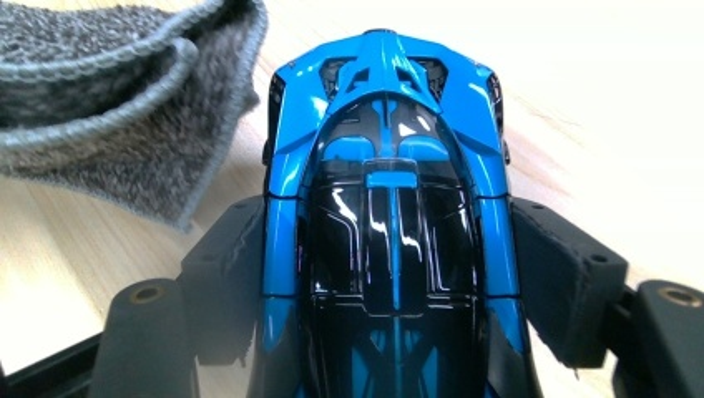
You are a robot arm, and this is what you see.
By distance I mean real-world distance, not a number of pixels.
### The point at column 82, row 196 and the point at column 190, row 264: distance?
About 15.0 cm apart.

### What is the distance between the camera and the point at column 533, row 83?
Estimated at 19.4 cm.

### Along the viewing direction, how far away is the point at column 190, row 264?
Depth: 6.1 cm.

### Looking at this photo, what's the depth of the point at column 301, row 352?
Estimated at 7.4 cm.

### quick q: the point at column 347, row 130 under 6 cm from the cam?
No

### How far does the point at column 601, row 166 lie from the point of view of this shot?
That's 17.2 cm.

